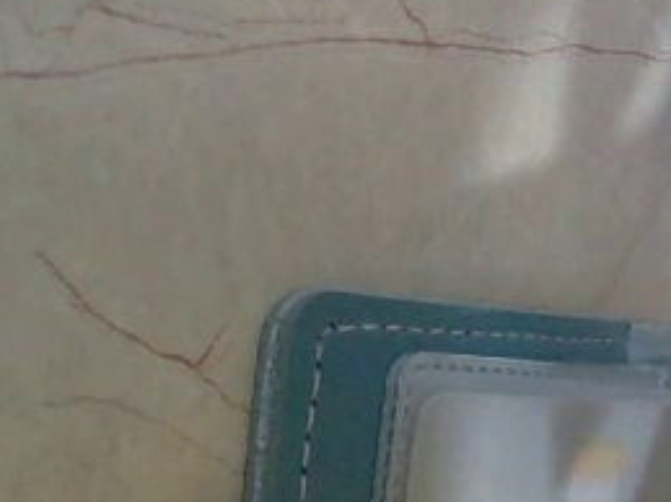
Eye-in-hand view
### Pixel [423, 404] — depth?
Approx. 92 millimetres.

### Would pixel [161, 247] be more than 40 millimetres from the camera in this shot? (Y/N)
Y.

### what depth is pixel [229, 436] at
Approx. 84 millimetres.

